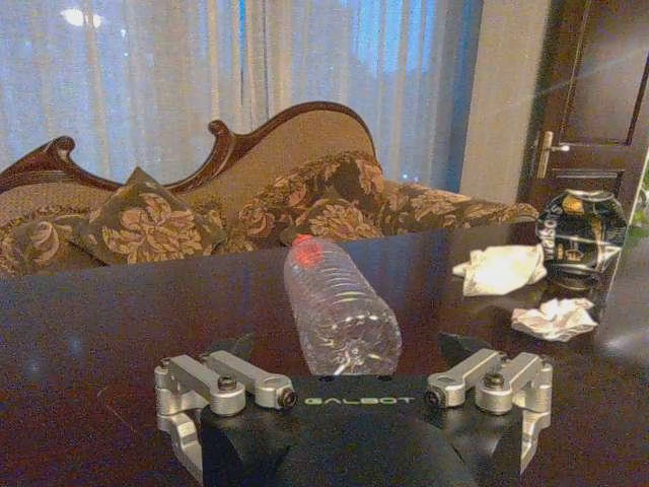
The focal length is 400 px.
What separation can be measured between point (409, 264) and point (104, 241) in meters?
1.071

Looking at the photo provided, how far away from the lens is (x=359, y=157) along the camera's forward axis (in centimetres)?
176.5

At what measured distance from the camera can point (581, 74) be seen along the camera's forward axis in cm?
206.1

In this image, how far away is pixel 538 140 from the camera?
2.133 m

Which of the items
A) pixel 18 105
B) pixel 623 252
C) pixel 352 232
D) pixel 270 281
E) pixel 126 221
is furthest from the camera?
pixel 18 105

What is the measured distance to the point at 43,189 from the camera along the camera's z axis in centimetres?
141.6

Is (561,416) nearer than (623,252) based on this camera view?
Yes

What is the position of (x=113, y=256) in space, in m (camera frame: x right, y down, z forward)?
(-0.666, 0.023, 1.244)

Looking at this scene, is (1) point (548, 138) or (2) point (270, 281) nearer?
(2) point (270, 281)

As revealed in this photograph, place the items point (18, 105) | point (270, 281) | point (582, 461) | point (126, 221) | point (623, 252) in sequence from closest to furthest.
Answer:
1. point (582, 461)
2. point (270, 281)
3. point (623, 252)
4. point (126, 221)
5. point (18, 105)

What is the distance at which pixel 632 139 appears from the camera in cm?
229.0

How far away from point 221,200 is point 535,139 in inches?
67.19

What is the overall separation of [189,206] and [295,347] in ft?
4.349

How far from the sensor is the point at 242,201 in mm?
1654

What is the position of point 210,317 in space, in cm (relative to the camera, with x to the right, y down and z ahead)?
(-10.4, 6.1, 36.0)

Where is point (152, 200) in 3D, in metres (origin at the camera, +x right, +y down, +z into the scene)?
(-0.583, -0.163, 1.338)

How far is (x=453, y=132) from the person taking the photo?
312.4cm

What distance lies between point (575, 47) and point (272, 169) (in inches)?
65.53

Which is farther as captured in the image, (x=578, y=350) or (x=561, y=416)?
(x=578, y=350)

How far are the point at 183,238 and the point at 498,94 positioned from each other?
1.994m

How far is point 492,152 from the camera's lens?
2411 millimetres

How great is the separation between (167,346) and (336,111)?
176.3 centimetres

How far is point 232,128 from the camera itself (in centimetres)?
230.9
